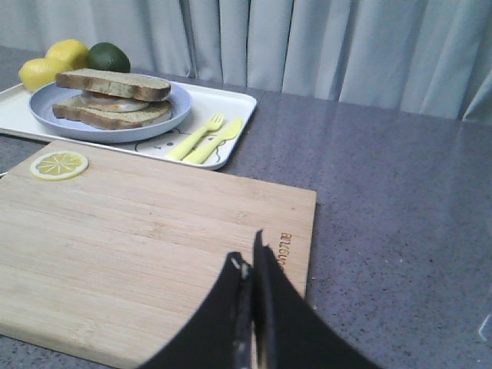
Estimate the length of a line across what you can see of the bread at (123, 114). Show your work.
Physical span ≈ 16.2 cm
Edge pixels: (52, 110), (170, 117)
Span in pixels = √((170 - 52)² + (117 - 110)²) = 118 px
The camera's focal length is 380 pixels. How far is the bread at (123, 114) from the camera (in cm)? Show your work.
Distance = focal length · physical span / span in pixels = 380 · 16.2 / 118 = 52.2 cm
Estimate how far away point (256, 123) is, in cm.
61.6
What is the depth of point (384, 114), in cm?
70.1
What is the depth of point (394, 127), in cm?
65.3
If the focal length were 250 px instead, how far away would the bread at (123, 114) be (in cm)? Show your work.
Distance = focal length · physical span / span in pixels = 250 · 16.2 / 118 = 34.3 cm
